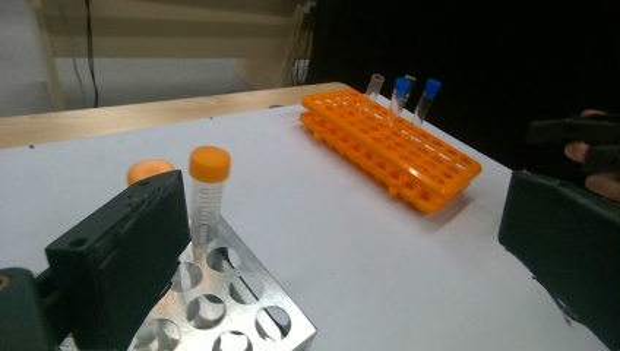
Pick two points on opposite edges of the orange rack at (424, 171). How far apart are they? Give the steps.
Physical size ≈ 24.3 cm
Opposite edges: (303, 99), (458, 193)
Apparent size = √((458 − 303)² + (193 − 99)²) = 181 px
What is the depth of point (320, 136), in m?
0.455
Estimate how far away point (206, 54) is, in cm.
163.4
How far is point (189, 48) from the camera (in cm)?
156.0
